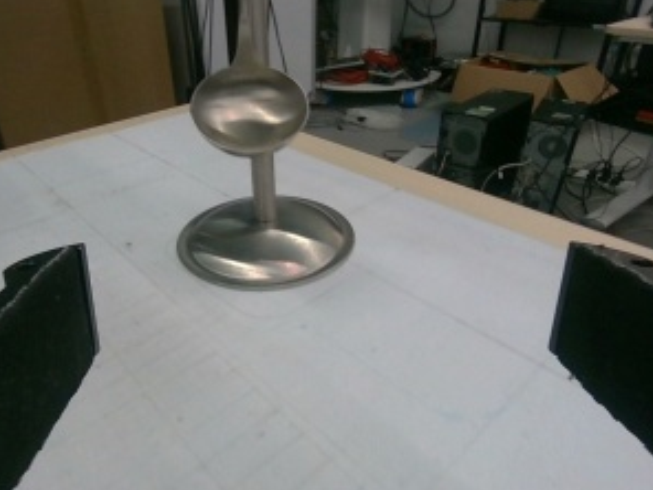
[request] Give the depth of point (448, 49) relative to the camera.
[reply] 141.4 in
[request] What's the depth of point (424, 398) in this frame?
[reply] 10.4 in
[request] Given point (576, 438) and point (296, 296), return the one farther from the camera.
[reply] Point (296, 296)
[request] I'm trying to figure out if point (36, 199) or point (36, 87) is closer to the camera. Which?
[reply] Point (36, 199)
[request] I'd like the distance from the camera to point (51, 69).
[reply] 64.1 in
